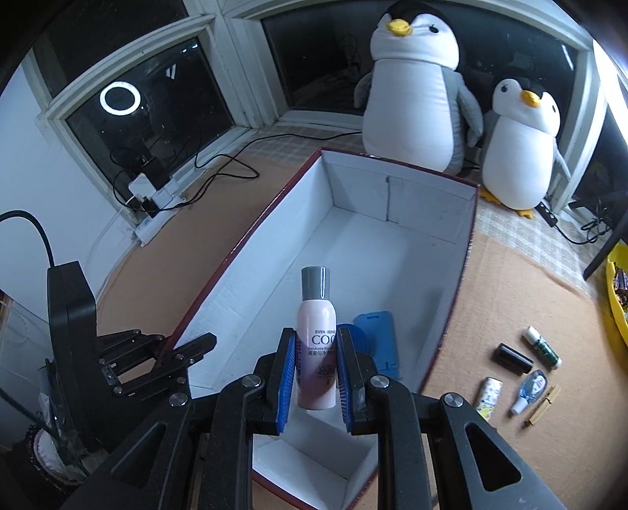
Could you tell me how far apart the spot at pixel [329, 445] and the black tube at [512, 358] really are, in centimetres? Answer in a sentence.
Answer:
It's about 21.2cm.
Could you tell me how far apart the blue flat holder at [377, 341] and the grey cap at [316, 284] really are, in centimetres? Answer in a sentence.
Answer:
It's about 14.8cm.
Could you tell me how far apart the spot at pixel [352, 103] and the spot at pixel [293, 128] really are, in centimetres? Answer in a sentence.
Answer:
It's about 16.1cm.
